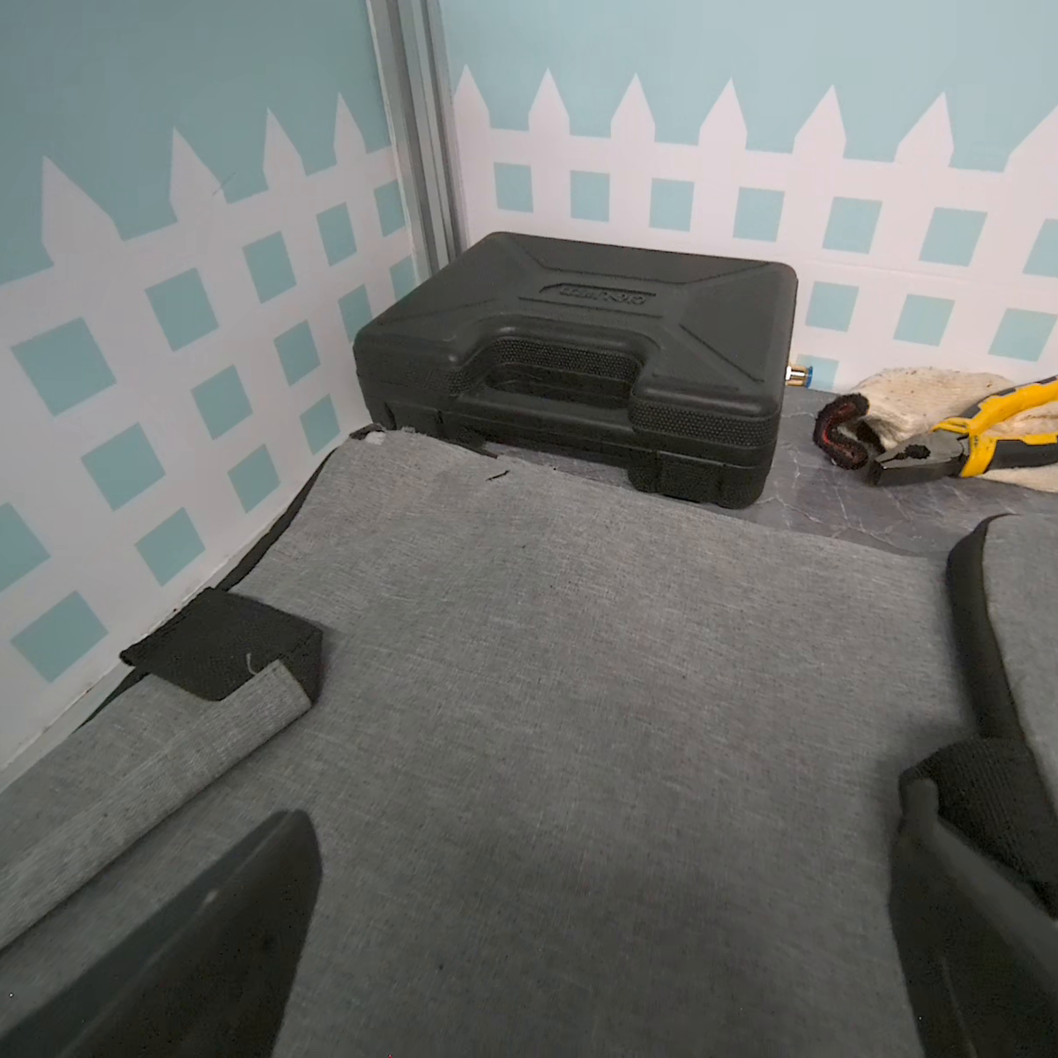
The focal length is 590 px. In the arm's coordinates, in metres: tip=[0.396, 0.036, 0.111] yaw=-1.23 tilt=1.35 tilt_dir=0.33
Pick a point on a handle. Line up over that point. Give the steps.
Handle: at (998, 453)
Going straight down, the gripper lands at: (590, 998)
Gap right in the image ≈ 0.226 m
Gap up in the image ≈ 0.232 m
Image right, in the arm's axes = (cos(yaw), sin(yaw)) = (cos(-1.23), sin(-1.23)) = (0.334, -0.942)
Image up, in the arm's axes = (-sin(yaw), cos(yaw)) = (0.942, 0.334)
Move = gap right × image right + gap up × image up = 0.226 × (0.334, -0.942) + 0.232 × (0.942, 0.334) = (0.294, -0.135) m
Goal = tip + move = (0.396, 0.036) + (0.294, -0.135) = (0.690, -0.099) m
Length of the move = √(0.294² + (-0.135)²) = 0.324 m
Lined up before moving (within 0.02 m)? 0.324 ≥ 0.02, so no
